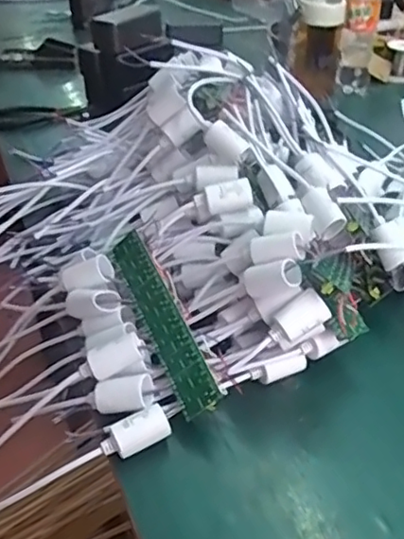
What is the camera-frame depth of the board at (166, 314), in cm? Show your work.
Edge pixels: (123, 238), (207, 410)
Real size across the view ≈ 18.0 cm
Size in pixels = √((207 − 123)² + (410 − 238)²) = 191 px
Focal length ≈ 600 px
Distance from the camera = focal length × real size / size in pixels = 600 × 18.0 / 191 = 56.5 cm
